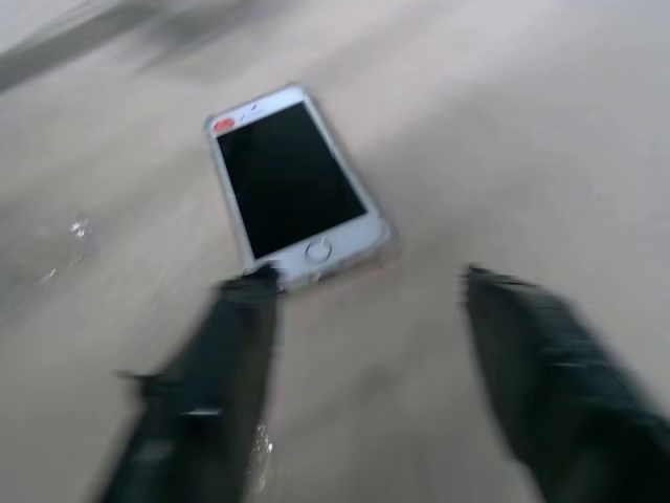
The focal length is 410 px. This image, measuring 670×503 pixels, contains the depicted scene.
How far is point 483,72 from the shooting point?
20.5 centimetres

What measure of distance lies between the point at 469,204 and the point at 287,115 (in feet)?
0.35

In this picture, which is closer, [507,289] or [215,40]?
[507,289]

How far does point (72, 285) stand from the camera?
184 millimetres

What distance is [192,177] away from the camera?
212 millimetres

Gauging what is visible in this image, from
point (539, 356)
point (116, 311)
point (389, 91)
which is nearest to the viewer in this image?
point (539, 356)

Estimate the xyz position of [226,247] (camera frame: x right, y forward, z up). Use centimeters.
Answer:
(-4.6, 18.5, 0.1)

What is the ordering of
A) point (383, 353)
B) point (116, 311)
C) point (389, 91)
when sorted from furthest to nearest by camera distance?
point (389, 91), point (116, 311), point (383, 353)

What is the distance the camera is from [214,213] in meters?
0.20

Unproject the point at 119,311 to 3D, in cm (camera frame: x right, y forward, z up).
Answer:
(-8.8, 17.2, -2.5)

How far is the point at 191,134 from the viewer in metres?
0.23

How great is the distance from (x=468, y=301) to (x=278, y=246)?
9.0 centimetres

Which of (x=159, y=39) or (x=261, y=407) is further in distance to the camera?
(x=159, y=39)

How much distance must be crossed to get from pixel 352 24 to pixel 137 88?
144 millimetres

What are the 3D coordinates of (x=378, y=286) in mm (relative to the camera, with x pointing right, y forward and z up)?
(18, 151, -13)

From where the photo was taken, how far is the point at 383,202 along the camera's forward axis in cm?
17.3

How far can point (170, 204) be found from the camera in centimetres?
20.5

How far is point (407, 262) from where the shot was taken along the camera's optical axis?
0.15 m

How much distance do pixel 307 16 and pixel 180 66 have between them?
9.0 cm

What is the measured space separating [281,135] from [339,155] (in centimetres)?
3.6

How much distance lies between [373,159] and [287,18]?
150 millimetres

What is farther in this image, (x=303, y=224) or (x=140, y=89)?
(x=140, y=89)

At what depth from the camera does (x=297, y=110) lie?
219 mm
